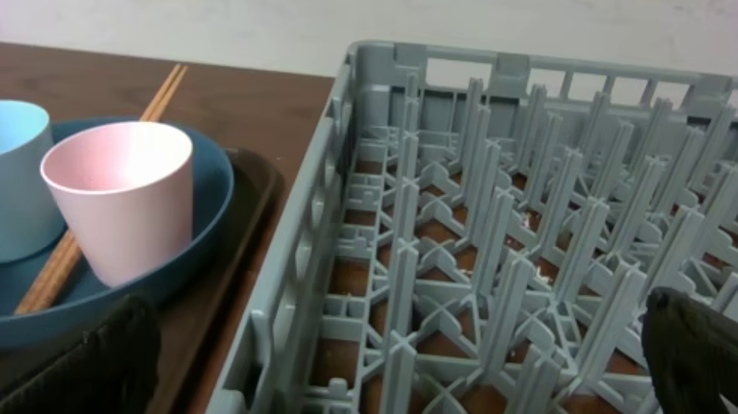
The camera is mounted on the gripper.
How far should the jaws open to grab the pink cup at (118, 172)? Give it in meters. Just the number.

0.072

